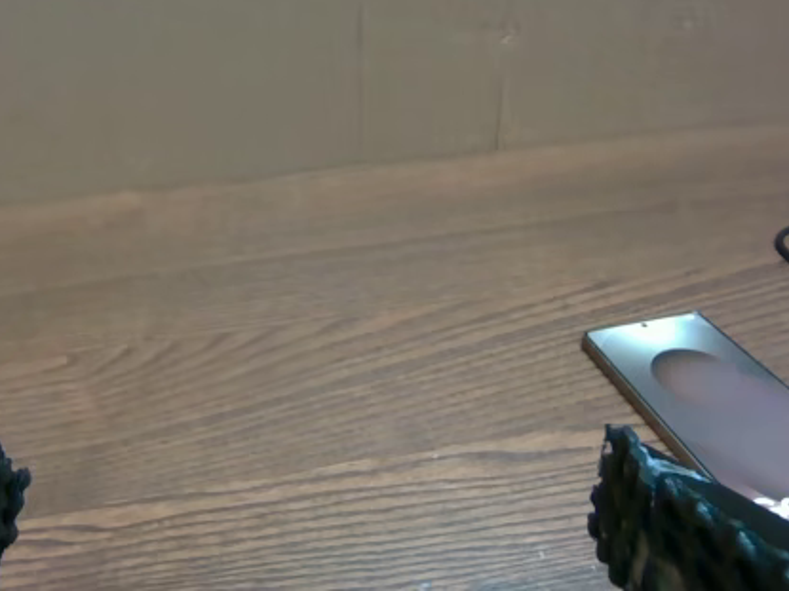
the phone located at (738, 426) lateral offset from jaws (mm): 214 to the right
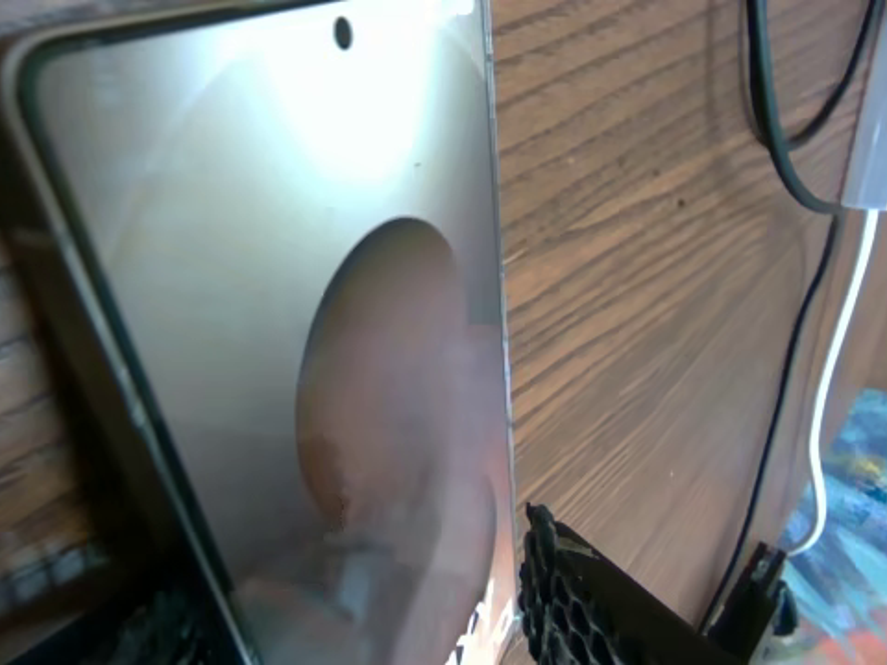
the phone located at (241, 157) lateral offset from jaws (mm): 15 to the left
